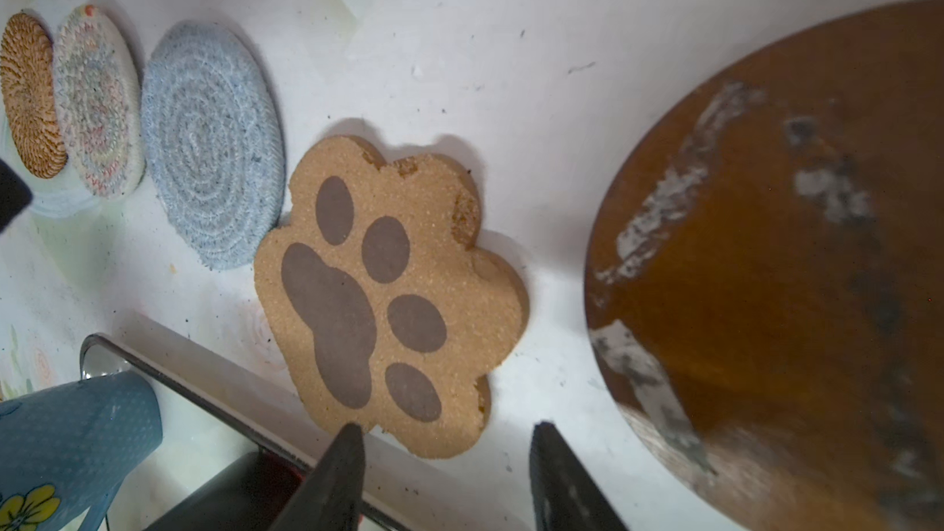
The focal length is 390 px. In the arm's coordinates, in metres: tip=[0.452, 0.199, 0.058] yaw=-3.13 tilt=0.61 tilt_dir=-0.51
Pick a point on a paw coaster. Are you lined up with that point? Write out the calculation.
Paw coaster: pixel (382, 289)
Where the gripper would land if it went straight down: (500, 371)
Offset right in the picture ≈ -0.047 m
Offset up in the picture ≈ 0.018 m
Picture right, in the arm's axes = (cos(yaw), sin(yaw)) = (cos(-3.13), sin(-3.13)) = (-1.000, -0.012)
Picture up, in the arm's axes = (-sin(yaw), cos(yaw)) = (0.012, -1.000)
Move = offset right * picture right + offset up * picture up = -0.047 * (-1.000, -0.012) + 0.018 * (0.012, -1.000) = (0.047, -0.017) m
New position = tip + move = (0.452, 0.199) + (0.047, -0.017) = (0.499, 0.182) m
Length of the move = sqrt(0.047^2 + (-0.017)^2) = 0.050 m
Lined up (within 0.02 m)? 0.050 >= 0.02, so no
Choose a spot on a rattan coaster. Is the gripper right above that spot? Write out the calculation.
Rattan coaster: pixel (26, 96)
Where the gripper would land if it went straight down: (500, 371)
Offset right in the picture ≈ -0.373 m
Offset up in the picture ≈ 0.102 m
Picture right, in the arm's axes = (cos(yaw), sin(yaw)) = (cos(-3.13), sin(-3.13)) = (-1.000, -0.012)
Picture up, in the arm's axes = (-sin(yaw), cos(yaw)) = (0.012, -1.000)
Move = offset right * picture right + offset up * picture up = -0.373 * (-1.000, -0.012) + 0.102 * (0.012, -1.000) = (0.374, -0.098) m
New position = tip + move = (0.452, 0.199) + (0.374, -0.098) = (0.826, 0.101) m
Length of the move = sqrt(0.374^2 + (-0.098)^2) = 0.387 m
Lined up (within 0.02 m)? 0.387 >= 0.02, so no
